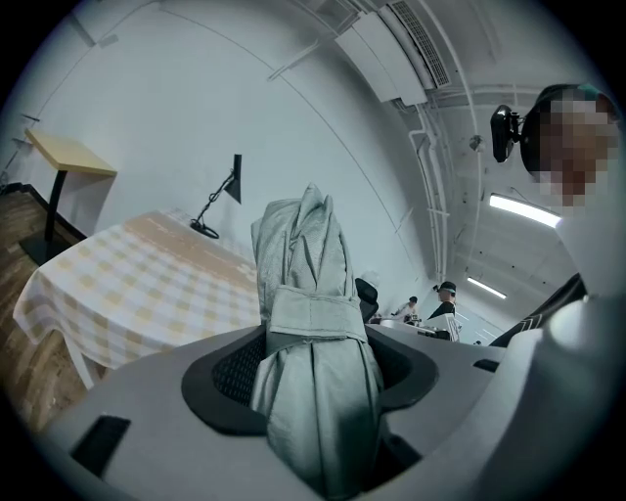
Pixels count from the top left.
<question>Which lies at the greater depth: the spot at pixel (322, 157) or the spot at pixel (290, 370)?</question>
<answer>the spot at pixel (322, 157)</answer>
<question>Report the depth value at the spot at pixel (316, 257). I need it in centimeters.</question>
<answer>~10.5 centimetres</answer>
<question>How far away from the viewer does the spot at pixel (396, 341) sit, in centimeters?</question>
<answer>~7.2 centimetres</answer>
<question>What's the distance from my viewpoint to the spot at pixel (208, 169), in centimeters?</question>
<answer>~79.8 centimetres</answer>
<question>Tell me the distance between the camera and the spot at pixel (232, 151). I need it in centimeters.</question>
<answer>~82.6 centimetres</answer>
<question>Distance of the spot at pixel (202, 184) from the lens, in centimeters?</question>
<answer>~81.5 centimetres</answer>
